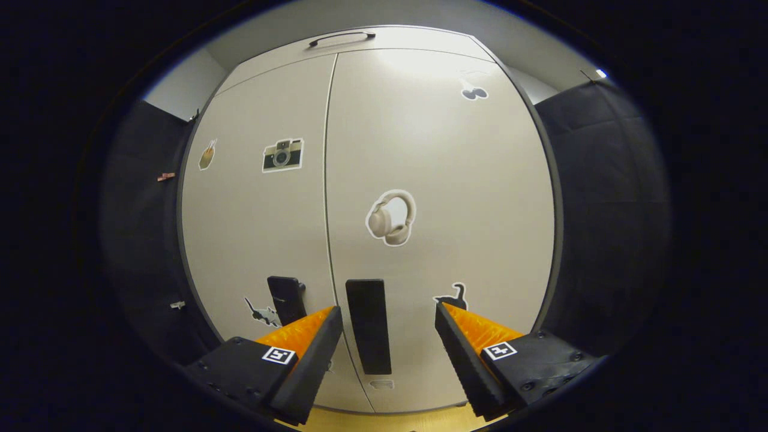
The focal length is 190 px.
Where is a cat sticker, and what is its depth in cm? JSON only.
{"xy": [265, 315], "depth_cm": 17.6}
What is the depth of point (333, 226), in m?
0.17
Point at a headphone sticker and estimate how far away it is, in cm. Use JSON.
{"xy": [390, 218], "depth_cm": 16.7}
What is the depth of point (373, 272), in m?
0.17
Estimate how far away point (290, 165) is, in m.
0.17
